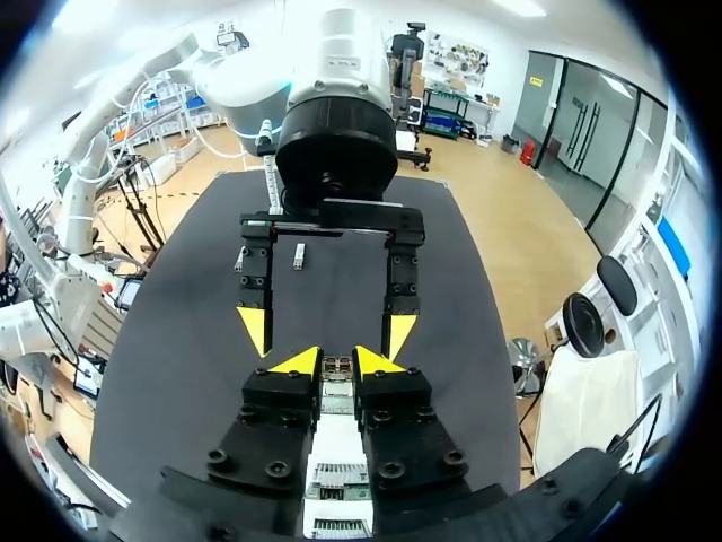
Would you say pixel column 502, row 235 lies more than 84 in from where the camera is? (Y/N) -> N.
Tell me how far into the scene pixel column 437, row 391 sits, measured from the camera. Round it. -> 27 cm.
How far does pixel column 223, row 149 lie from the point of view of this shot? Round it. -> 259 cm.
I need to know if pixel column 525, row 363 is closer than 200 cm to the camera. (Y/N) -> Y.
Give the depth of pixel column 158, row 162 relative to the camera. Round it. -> 211 cm.
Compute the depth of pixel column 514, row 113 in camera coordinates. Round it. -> 290 cm.
